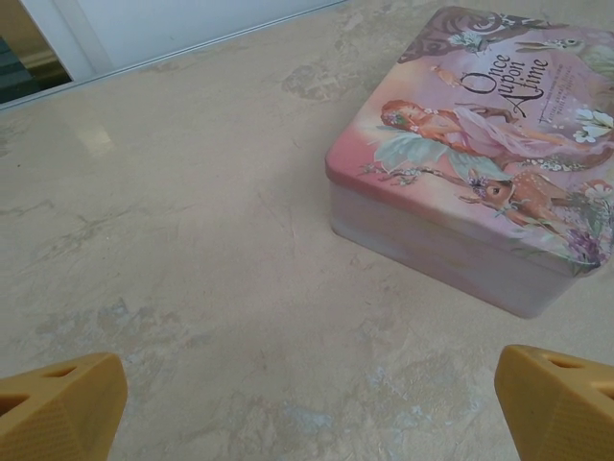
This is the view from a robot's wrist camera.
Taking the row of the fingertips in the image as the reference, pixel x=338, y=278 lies above it.
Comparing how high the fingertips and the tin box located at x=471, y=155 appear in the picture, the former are lower.
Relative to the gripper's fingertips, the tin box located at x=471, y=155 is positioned 112mm to the right, 6mm up and 179mm forward.
